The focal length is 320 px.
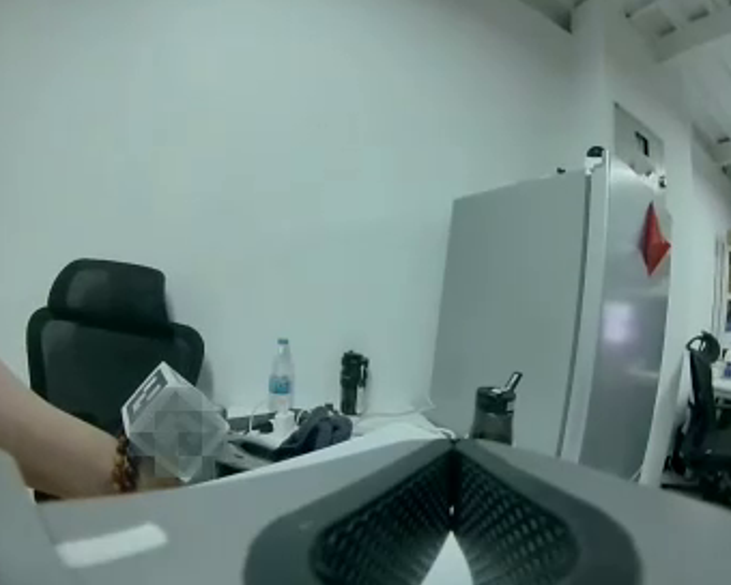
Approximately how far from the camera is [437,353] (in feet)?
3.322

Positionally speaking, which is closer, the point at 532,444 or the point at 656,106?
the point at 532,444

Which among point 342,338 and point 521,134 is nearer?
point 342,338

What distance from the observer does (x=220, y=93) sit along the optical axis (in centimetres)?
93.7

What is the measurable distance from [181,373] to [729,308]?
3.543 metres

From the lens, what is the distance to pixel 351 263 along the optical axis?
105.3 cm

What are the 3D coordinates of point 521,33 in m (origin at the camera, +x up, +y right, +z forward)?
(1.249, 0.661, 1.155)

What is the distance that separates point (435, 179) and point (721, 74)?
2.291 meters

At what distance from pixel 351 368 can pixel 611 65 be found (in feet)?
5.761

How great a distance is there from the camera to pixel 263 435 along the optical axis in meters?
0.788

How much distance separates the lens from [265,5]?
0.934 metres

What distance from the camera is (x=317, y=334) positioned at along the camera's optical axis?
3.417 feet

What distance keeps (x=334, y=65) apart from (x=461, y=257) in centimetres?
79.0

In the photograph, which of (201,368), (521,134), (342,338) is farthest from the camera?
(521,134)

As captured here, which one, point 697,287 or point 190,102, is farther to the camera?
point 697,287

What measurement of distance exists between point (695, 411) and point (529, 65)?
2.078 metres

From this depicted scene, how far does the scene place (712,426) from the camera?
3.301 feet

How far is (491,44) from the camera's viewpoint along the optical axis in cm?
112.3

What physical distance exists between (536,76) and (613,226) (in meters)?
1.127

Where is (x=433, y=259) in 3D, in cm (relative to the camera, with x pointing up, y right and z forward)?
(11.7, 23.2, 111.3)

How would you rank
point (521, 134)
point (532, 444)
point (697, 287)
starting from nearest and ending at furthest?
point (532, 444)
point (521, 134)
point (697, 287)

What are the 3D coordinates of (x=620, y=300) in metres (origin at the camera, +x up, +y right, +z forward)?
(-0.021, 0.536, 0.551)

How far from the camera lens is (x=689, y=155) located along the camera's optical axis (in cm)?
120.7
